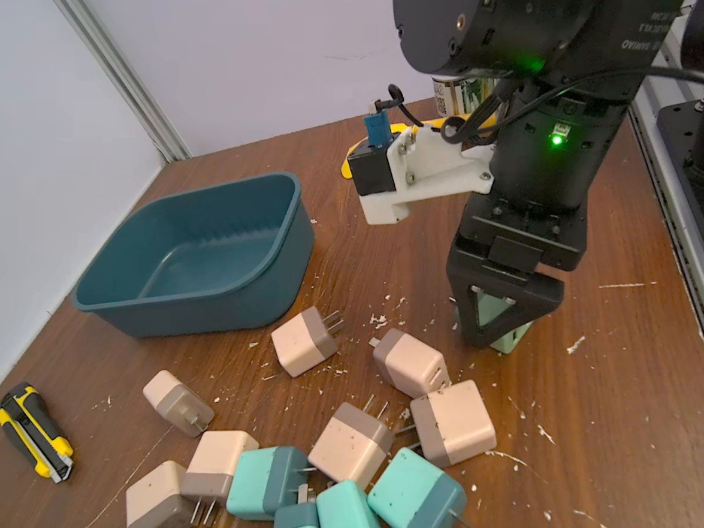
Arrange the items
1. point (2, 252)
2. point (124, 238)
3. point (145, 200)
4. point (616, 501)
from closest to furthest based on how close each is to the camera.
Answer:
point (616, 501) → point (124, 238) → point (2, 252) → point (145, 200)

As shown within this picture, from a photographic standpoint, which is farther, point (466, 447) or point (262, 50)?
point (262, 50)

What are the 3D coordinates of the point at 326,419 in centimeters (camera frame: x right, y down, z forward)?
(-1.9, 11.4, 30.3)

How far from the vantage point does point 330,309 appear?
38.1cm

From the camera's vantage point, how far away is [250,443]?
0.295 m

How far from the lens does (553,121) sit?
0.201m

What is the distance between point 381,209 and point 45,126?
0.590 m

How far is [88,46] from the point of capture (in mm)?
713

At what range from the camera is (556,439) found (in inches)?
9.23

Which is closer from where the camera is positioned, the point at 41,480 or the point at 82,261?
the point at 41,480

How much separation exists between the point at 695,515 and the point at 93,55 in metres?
0.904

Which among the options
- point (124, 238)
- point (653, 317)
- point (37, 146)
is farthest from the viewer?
point (37, 146)

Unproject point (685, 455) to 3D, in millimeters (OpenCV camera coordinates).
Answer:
(191, 102, 205)

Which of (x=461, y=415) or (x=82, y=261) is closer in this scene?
(x=461, y=415)

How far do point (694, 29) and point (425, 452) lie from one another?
0.308 meters

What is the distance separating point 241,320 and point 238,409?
81mm

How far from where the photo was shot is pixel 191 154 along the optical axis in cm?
81.6

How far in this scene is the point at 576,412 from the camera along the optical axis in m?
0.241

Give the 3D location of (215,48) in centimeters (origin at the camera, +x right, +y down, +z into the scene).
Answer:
(-20.4, -30.1, 68.1)

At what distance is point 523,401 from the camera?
258 millimetres

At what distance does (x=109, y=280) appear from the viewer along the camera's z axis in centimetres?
47.2

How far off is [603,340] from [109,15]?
2.590 ft

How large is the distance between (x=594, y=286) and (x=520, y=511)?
0.558 ft
